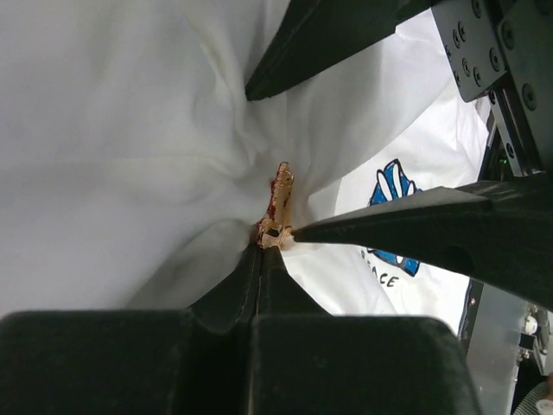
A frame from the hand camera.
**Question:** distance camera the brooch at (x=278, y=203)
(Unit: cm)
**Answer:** Around 13.9cm

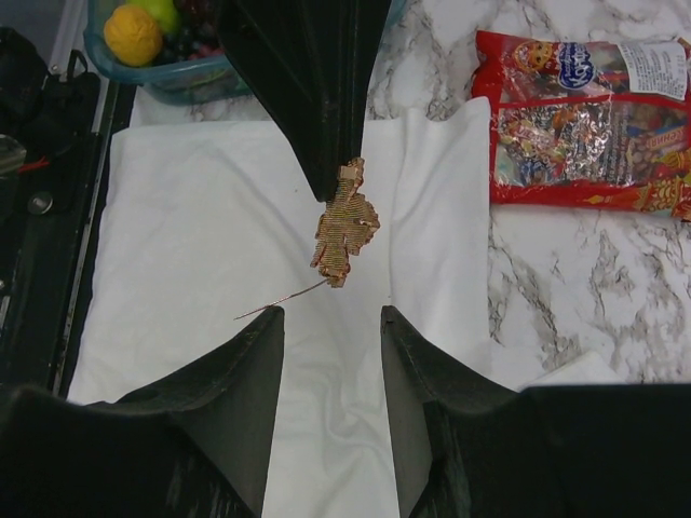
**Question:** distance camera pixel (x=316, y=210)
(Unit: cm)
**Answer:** Around 46.1cm

